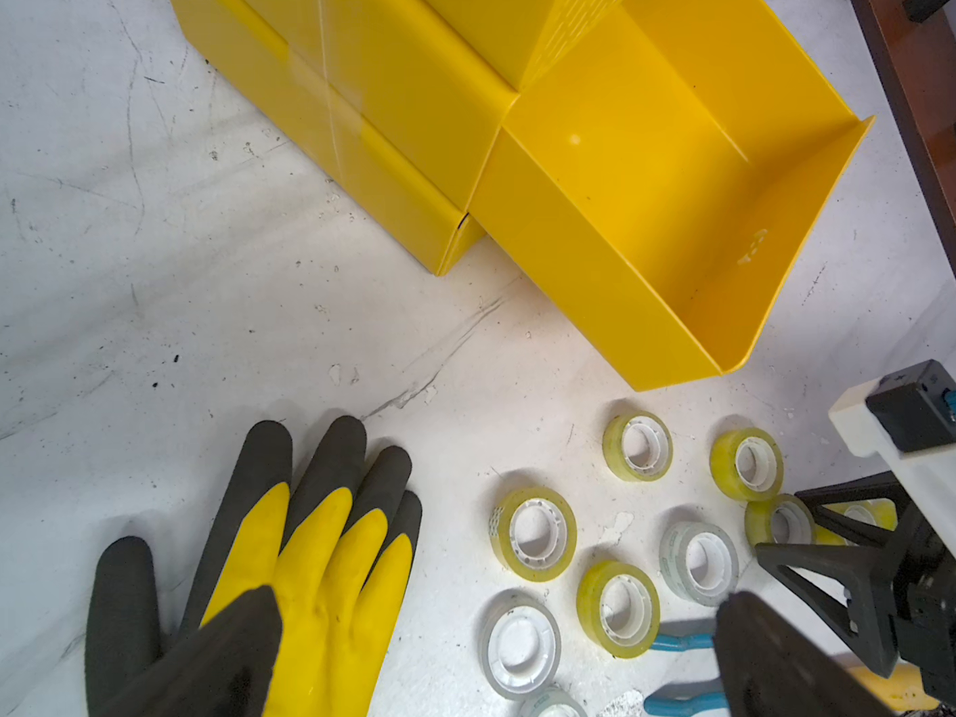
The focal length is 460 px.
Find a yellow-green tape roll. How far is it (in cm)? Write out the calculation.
Pixel: (615, 591)
Edge pixels: (577, 609), (659, 609)
Span in the image = 659 - 577 = 82 px
Physical span ≈ 5.0 cm
Distance = focal length × physical span / span in the image = 460 × 5.0 / 82 = 28.0 cm
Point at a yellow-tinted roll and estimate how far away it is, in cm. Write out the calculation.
Pixel: (746, 461)
Edge pixels: (709, 464), (783, 464)
Span in the image = 783 - 709 = 74 px
Physical span ≈ 5.4 cm
Distance = focal length × physical span / span in the image = 460 × 5.4 / 74 = 33.6 cm
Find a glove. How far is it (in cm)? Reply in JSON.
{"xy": [321, 540], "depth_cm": 21.8}
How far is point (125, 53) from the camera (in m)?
0.271
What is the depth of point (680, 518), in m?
0.311
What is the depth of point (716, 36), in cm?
26.8
